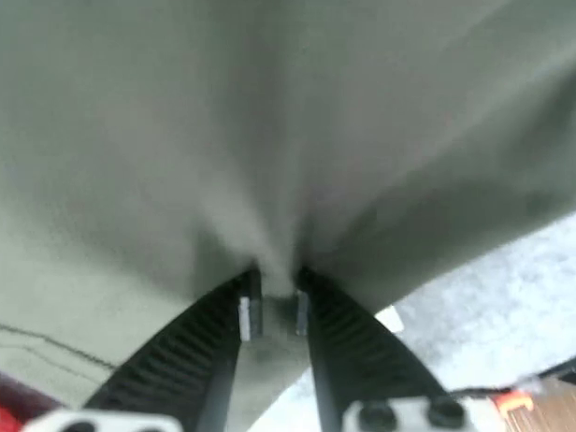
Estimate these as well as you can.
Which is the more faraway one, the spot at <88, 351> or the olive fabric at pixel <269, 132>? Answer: the spot at <88, 351>
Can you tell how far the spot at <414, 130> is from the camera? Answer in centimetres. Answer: around 9.9 centimeters
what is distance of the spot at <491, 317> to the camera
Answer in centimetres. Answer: around 16.7 centimeters
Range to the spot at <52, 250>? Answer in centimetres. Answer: around 10.6 centimeters
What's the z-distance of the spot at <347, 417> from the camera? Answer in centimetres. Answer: around 7.5 centimeters
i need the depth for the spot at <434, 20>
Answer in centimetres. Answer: around 8.4 centimeters
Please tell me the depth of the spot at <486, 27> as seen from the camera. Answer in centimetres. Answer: around 8.7 centimeters
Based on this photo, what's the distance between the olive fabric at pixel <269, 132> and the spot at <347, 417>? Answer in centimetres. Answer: around 6.0 centimeters
